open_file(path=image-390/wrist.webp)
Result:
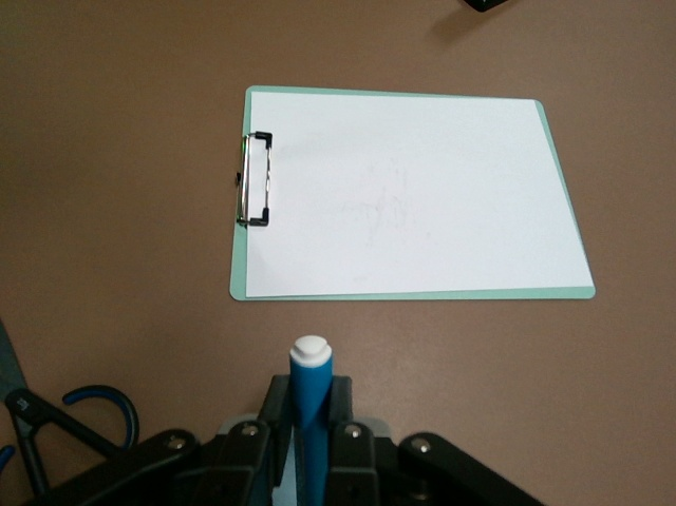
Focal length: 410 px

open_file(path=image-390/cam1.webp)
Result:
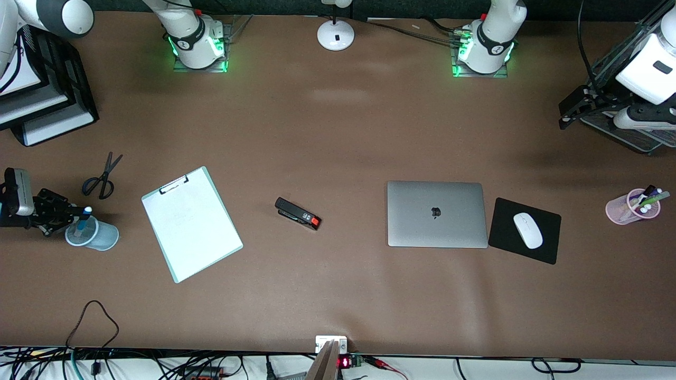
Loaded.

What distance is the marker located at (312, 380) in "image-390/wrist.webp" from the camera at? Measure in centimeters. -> Its depth is about 14.3 centimeters.
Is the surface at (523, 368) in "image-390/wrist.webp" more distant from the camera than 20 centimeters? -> yes
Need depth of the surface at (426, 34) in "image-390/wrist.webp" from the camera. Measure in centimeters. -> Estimated at 46.3 centimeters.
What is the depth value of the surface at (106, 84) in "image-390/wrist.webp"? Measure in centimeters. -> Roughly 39.3 centimeters.
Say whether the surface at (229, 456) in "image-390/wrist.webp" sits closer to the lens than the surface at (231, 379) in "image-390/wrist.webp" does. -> yes
